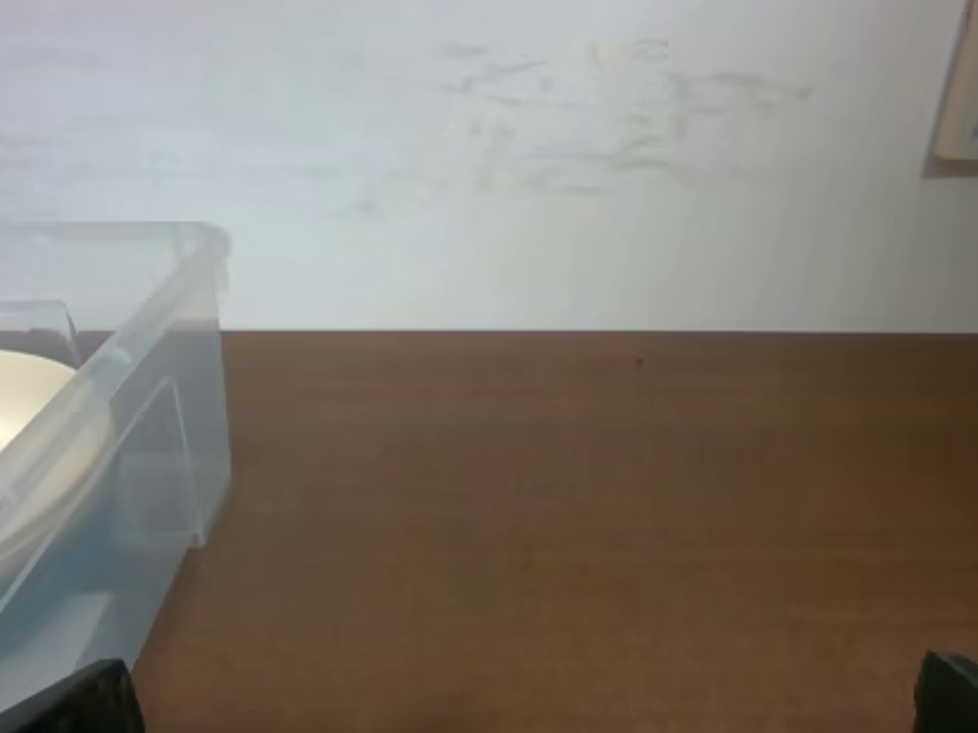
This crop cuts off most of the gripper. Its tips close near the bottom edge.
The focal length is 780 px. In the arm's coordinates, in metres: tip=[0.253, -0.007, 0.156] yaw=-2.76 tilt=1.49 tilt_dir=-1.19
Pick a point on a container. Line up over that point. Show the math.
Container: at (113, 470)
Going straight down, the gripper lands: below the image
Error right in the image ≈ -0.146 m
Error up in the image ≈ 0.170 m
Image right, in the arm's axes = (cos(yaw), sin(yaw)) = (cos(-2.76), sin(-2.76)) = (-0.928, -0.372)
Image up, in the arm's axes = (-sin(yaw), cos(yaw)) = (0.372, -0.928)
Move = error right * image right + error up * image up = -0.146 * (-0.928, -0.372) + 0.170 * (0.372, -0.928) = (0.199, -0.103) m
New position = tip + move = (0.253, -0.007) + (0.199, -0.103) = (0.452, -0.110) m
Length of the move = sqrt(0.199^2 + (-0.103)^2) = 0.224 m
Lined up before moving (within 0.02 m)? 0.224 >= 0.02, so no
